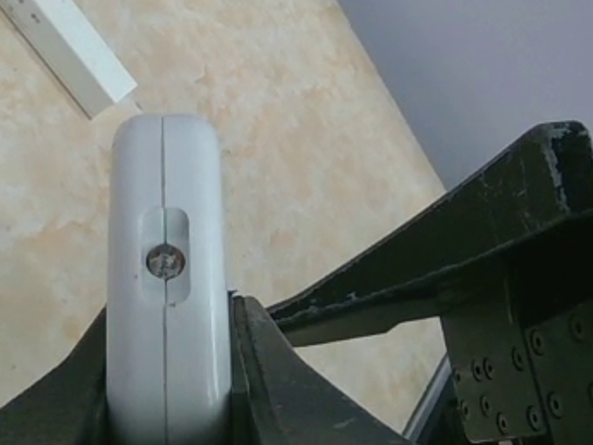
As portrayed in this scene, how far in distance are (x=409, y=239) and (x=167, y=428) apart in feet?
0.346

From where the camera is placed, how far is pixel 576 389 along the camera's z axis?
17.6cm

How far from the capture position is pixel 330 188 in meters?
0.633

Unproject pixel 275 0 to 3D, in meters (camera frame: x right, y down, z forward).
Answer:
(-0.021, -0.203, 0.684)

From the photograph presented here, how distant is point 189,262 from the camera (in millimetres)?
101

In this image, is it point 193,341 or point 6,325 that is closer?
point 193,341

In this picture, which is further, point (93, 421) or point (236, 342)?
point (236, 342)

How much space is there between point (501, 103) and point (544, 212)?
0.693 metres

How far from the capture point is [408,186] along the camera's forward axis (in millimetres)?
751

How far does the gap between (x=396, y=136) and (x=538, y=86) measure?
0.517 feet

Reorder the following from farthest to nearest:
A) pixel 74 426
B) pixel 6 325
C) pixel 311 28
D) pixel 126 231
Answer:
pixel 311 28 → pixel 6 325 → pixel 126 231 → pixel 74 426

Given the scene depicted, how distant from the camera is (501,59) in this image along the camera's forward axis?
0.805 meters

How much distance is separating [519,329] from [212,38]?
0.434m

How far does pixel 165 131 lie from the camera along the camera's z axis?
0.108m

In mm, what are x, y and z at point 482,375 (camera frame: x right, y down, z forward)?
(51, 43, 218)

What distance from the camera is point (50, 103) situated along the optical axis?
41.6 centimetres

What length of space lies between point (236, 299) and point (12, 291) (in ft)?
0.787

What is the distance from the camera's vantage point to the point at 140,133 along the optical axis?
0.107 metres

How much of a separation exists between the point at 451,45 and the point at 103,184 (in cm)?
50.7

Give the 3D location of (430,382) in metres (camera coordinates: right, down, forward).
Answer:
(0.108, 0.132, 0.636)

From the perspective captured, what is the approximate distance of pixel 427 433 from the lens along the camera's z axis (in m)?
0.591

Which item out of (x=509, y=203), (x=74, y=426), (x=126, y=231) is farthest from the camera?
(x=509, y=203)

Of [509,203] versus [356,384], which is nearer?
[509,203]
